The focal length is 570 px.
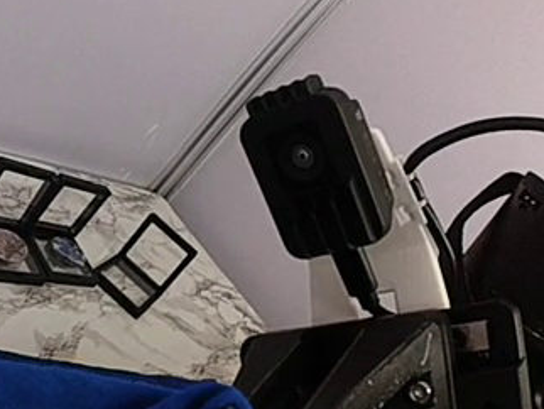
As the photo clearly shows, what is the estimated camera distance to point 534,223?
22.1 centimetres

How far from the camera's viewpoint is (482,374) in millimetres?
161

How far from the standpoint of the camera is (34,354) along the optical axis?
41.7cm

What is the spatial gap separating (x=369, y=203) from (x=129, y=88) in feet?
2.15

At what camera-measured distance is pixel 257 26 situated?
2.808 feet

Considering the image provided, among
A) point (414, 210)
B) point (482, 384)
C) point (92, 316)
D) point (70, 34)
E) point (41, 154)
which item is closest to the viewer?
point (482, 384)

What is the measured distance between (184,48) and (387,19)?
1.051 ft

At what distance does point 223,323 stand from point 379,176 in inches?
22.34

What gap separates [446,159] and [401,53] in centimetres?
18.2

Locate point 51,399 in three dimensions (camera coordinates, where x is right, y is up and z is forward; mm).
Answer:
(-44, -38, 102)

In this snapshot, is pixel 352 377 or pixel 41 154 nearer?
pixel 352 377

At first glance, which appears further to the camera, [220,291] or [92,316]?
[220,291]

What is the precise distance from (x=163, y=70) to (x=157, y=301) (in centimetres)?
34.2

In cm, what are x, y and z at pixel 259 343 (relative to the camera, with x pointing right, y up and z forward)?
(-0.4, -4.4, 17.7)

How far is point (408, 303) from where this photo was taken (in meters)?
0.19

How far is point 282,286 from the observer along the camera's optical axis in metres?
0.86

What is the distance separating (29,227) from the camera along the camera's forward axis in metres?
0.53

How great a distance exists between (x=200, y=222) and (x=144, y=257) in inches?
9.46

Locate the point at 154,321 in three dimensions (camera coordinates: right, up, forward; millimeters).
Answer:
(-127, -127, 599)

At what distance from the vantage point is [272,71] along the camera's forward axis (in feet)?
3.03

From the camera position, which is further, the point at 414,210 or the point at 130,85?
the point at 130,85

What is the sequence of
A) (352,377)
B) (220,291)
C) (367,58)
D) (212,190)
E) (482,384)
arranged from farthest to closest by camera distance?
(212,190) > (367,58) > (220,291) > (482,384) > (352,377)

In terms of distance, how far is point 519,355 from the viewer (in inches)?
6.24
